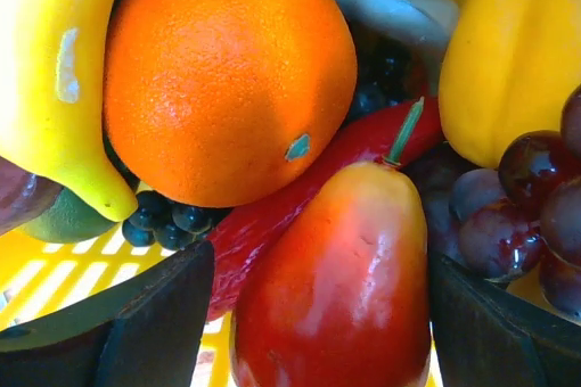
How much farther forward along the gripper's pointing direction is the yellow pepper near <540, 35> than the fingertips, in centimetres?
About 2.3 cm along the axis.

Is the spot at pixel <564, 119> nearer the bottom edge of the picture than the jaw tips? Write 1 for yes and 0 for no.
0.

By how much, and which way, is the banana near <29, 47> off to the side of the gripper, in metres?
0.058 m to the left, more or less.

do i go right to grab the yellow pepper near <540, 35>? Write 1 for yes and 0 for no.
1

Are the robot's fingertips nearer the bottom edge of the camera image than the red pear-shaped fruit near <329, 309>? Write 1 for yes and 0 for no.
0.

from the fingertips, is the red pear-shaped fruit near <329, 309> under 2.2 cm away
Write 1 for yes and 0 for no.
0

